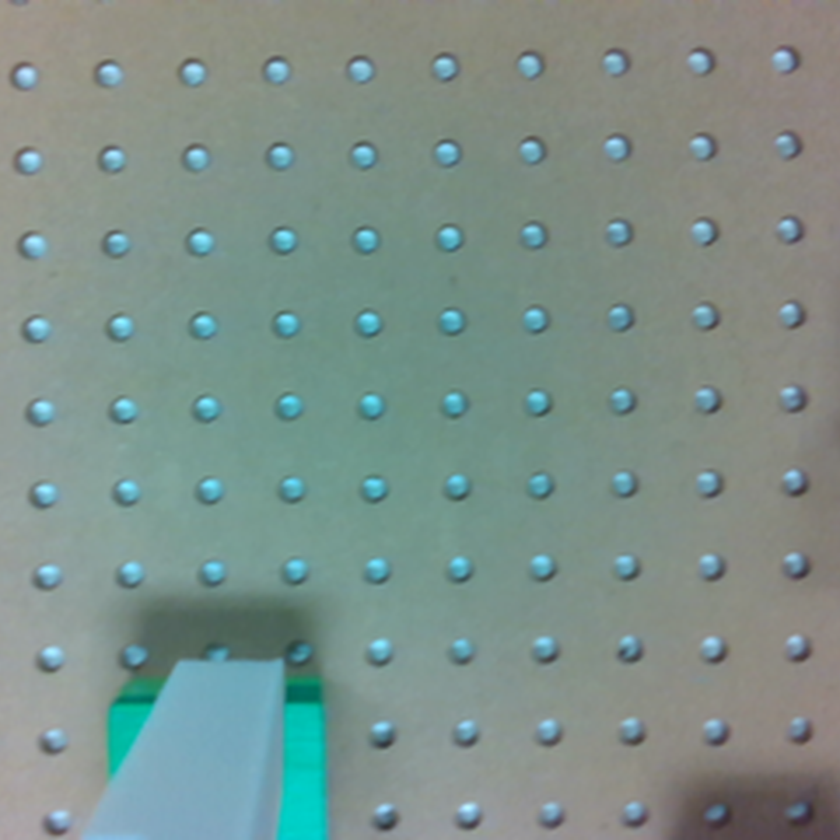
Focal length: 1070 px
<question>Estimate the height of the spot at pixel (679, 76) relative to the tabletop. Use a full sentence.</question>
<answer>The spot at pixel (679, 76) is 0.0 centimetres above the tabletop.</answer>
